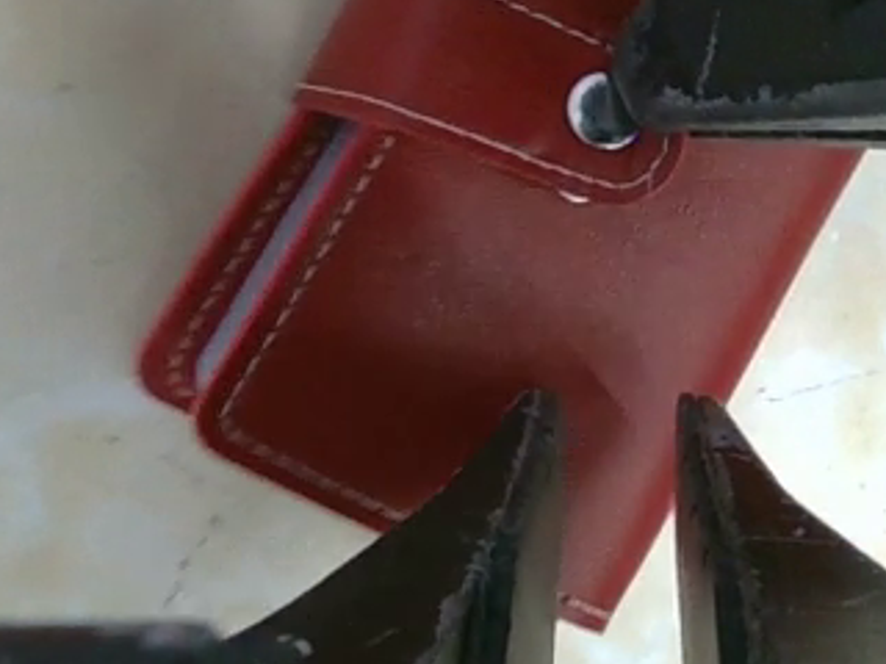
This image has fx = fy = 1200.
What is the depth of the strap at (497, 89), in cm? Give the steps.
Physical span ≈ 1.9 cm
Endpoints: (474, 158), (526, 6)
Span in pixels = √((526 - 474)² + (158 - 6)²) = 161 px
Depth = focal length × physical span / span in pixels = 1200 × 1.9 / 161 = 14.2 cm
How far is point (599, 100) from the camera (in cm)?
14.5
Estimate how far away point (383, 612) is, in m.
0.08
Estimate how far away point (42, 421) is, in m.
0.15
